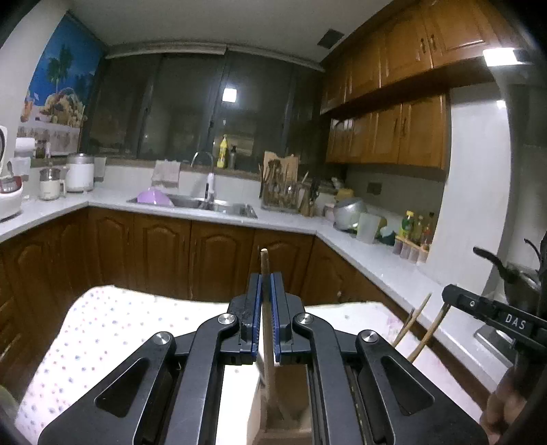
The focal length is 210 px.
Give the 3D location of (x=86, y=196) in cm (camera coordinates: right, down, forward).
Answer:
(-116.7, -18.5, 102.1)

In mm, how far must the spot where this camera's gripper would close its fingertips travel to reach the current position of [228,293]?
1194

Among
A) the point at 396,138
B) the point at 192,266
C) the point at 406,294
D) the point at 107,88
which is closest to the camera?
the point at 406,294

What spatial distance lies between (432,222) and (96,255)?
6.614 ft

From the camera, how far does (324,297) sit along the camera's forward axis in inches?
39.81

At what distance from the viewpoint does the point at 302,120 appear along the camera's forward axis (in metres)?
1.732

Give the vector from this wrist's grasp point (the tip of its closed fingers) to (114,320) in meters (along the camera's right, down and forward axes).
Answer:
(-0.297, 0.157, 0.183)

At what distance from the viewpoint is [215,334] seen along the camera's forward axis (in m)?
0.068

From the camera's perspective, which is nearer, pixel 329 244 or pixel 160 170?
pixel 329 244

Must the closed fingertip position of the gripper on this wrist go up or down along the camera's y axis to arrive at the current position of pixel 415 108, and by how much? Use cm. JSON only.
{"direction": "up", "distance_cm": 62.2}

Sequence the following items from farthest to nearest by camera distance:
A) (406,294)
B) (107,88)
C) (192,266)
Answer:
(107,88), (192,266), (406,294)

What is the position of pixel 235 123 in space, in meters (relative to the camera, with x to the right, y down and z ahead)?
(-0.236, -0.870, 1.662)

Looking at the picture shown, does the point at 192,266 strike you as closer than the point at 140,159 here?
Yes

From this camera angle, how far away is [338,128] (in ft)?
5.112

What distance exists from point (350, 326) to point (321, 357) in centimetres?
47.5

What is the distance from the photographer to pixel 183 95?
5.015 ft

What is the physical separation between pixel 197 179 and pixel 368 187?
4.503 feet

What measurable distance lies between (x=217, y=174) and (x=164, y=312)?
1.318m

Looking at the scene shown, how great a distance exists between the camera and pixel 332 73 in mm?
1403

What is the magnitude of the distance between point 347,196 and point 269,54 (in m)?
1.477

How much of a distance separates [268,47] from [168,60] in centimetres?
94.9

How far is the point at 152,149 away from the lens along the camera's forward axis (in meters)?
1.587

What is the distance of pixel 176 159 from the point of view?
5.369 ft

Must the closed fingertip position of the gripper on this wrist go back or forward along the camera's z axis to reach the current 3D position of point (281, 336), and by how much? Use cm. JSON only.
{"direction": "back", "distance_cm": 6.0}

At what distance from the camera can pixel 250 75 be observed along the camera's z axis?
61.87 inches

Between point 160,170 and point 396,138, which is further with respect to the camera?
point 160,170

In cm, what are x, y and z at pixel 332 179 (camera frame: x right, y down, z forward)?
(63.4, -41.6, 182.1)
